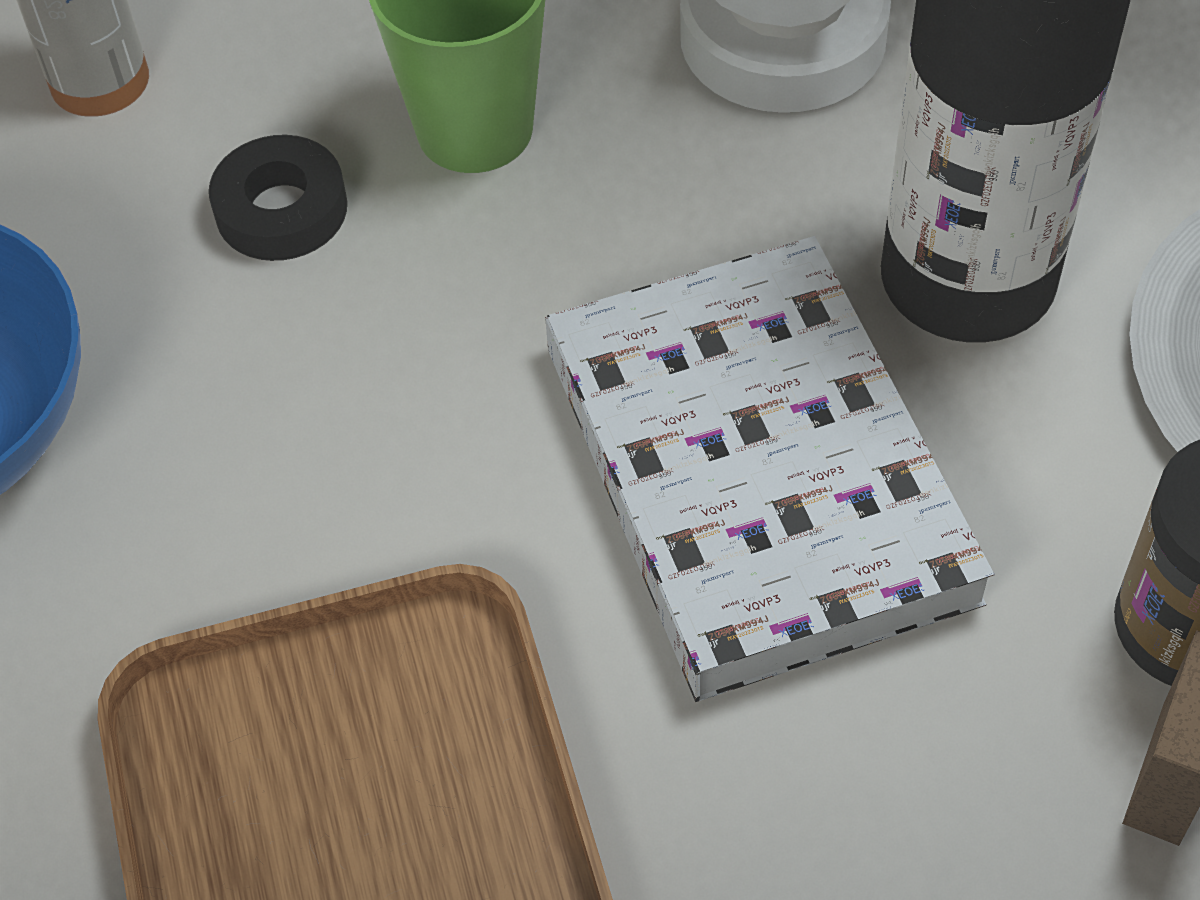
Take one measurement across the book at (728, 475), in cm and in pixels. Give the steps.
Real size ≈ 14.3 cm
Edge pixels: (620, 521), (903, 403)
Size in pixels = sqrt((903 - 620)^2 + (521 - 403)^2) = 307 px
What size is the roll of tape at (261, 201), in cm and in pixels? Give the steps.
Real size ≈ 6.7 cm
Edge pixels: (214, 213), (343, 181)
Size in pixels = sqrt((343 - 214)^2 + (213 - 181)^2) = 133 px
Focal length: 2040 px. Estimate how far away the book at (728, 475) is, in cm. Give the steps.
Distance from the camera = focal length * real size / size in pixels = 2040 * 14.3 / 307 = 95.0 cm
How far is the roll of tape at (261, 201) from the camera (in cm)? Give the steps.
Distance from the camera = focal length * real size / size in pixels = 2040 * 6.7 / 133 = 102.8 cm
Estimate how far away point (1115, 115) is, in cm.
107.2
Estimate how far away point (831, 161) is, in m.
1.06
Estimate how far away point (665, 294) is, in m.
0.98
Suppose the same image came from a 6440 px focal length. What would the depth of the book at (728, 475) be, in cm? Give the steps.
Distance from the camera = focal length * real size / size in pixels = 6440 * 14.3 / 307 = 300.0 cm
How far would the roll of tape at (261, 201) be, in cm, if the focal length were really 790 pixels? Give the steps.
Distance from the camera = focal length * real size / size in pixels = 790 * 6.7 / 133 = 39.8 cm
